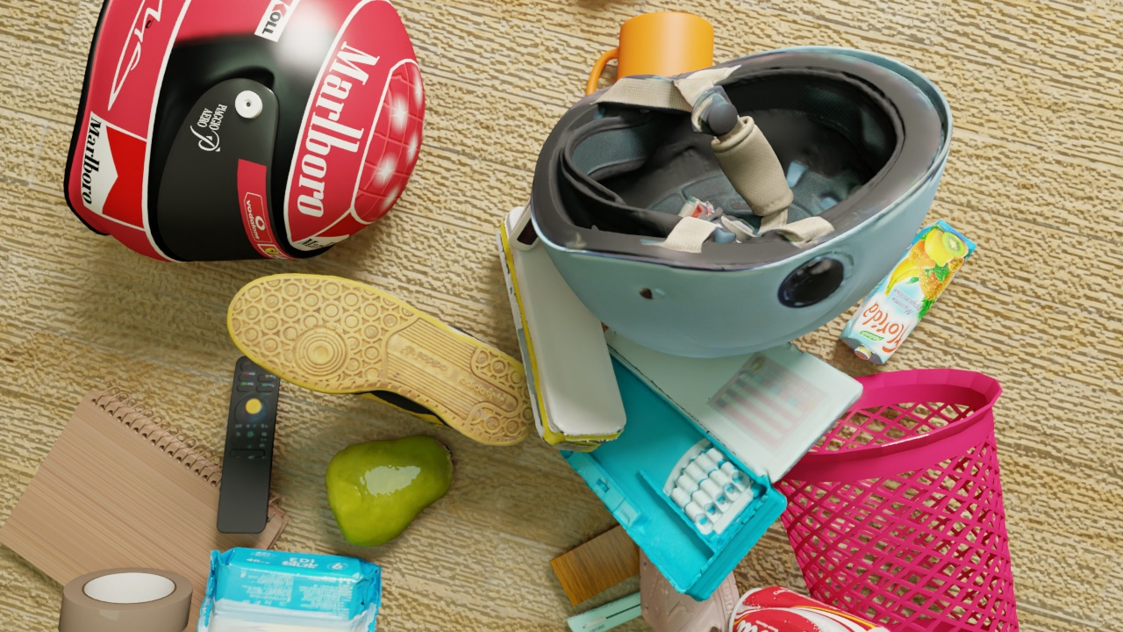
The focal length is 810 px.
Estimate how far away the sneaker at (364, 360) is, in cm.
63.7
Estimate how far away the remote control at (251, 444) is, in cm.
69.3
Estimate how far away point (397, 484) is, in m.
0.66
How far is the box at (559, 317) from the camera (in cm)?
63.0
